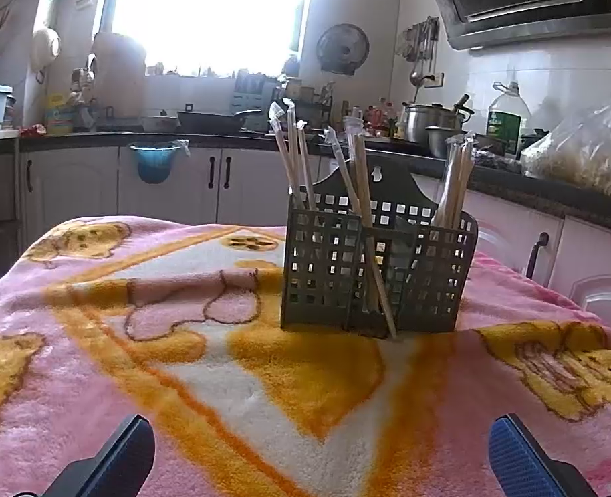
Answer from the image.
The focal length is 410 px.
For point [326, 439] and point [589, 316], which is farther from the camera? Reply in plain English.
Between point [326, 439] and point [589, 316], the one lying at greater depth is point [589, 316].

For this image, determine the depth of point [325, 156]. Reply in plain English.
Seen from the camera, point [325, 156] lies at a depth of 65.8 in.

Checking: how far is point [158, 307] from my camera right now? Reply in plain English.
Point [158, 307] has a depth from the camera of 15.0 in.

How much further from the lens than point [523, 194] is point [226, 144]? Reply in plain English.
The depth gap between point [523, 194] and the farther point [226, 144] is 35.7 in.

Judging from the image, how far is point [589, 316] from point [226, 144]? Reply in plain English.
distance from point [589, 316] to point [226, 144] is roughly 55.5 in

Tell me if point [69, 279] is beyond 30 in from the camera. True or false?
False.

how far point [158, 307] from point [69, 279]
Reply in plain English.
The estimated distance from point [69, 279] to point [158, 307] is 5.5 in.

